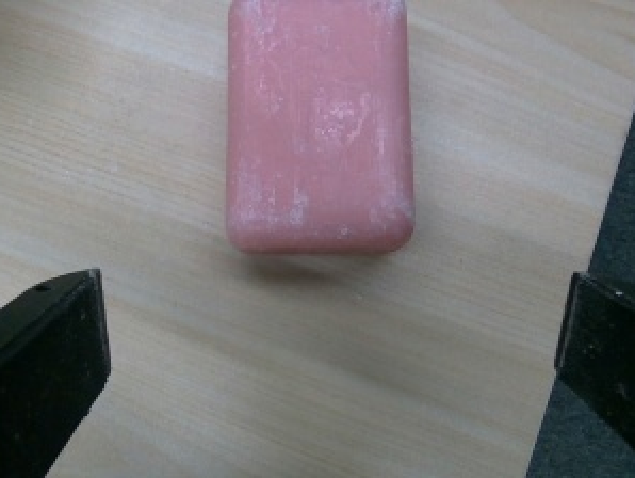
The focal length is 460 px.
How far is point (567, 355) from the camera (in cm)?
9.0
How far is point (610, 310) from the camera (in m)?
0.08
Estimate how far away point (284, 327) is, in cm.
14.9
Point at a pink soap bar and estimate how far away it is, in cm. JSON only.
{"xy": [320, 122], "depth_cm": 12.5}
